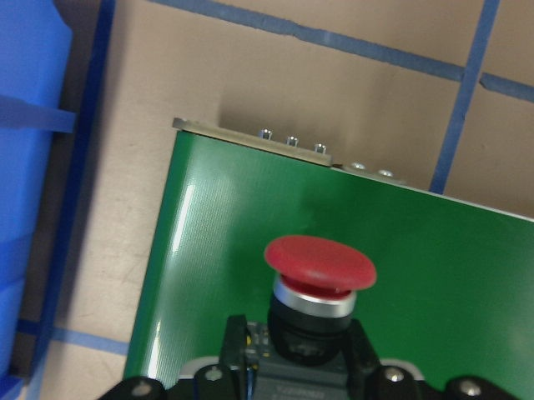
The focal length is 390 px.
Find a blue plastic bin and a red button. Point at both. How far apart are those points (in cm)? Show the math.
Blue plastic bin: pixel (36, 37), depth ≈ 20.6 cm
Red button: pixel (310, 260), depth ≈ 14.1 cm
Difference across the image ≈ 17.8 cm
Depth difference = 20.6 - 14.1 = 6.5 cm
Straight-line distance = sqrt(difference across the image^2 + depth difference^2) = sqrt(17.8^2 + 6.5^2) = 18.9 cm
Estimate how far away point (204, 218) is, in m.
0.19
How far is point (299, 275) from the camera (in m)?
0.14
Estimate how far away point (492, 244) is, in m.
0.20
